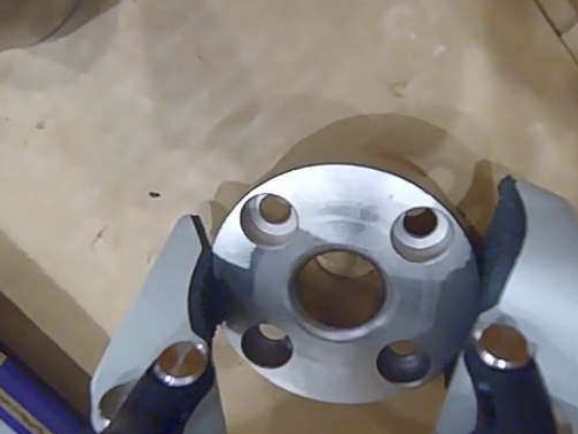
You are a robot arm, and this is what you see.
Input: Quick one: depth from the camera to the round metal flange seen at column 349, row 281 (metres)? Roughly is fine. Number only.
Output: 0.11
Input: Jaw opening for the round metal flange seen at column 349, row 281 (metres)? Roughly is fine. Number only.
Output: 0.05
